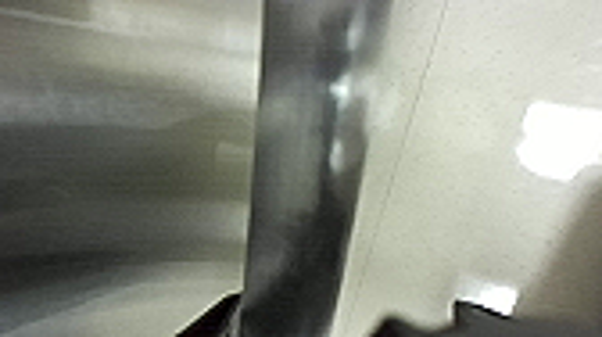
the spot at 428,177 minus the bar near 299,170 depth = 710 mm
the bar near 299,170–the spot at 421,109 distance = 748 mm
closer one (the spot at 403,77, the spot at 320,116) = the spot at 320,116
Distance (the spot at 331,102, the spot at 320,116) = 4 mm
